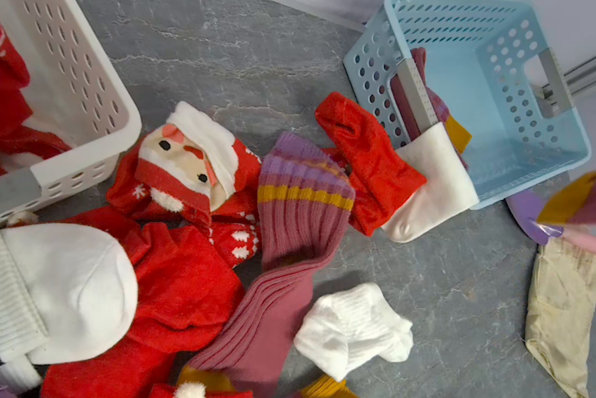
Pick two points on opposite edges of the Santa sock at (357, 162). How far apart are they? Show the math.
Actual span ≈ 11.2 cm
Edges: (315, 112), (396, 210)
Span in the image = √((396 − 315)² + (210 − 112)²) = 127 px
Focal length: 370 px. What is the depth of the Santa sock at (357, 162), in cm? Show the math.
Distance = focal length × actual span / span in the image = 370 × 11.2 / 127 = 32.6 cm
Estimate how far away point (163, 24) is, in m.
0.328
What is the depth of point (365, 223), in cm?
33.7
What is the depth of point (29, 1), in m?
0.248
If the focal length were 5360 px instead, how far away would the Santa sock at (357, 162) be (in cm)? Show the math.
Distance = focal length × actual span / span in the image = 5360 × 11.2 / 127 = 472.7 cm
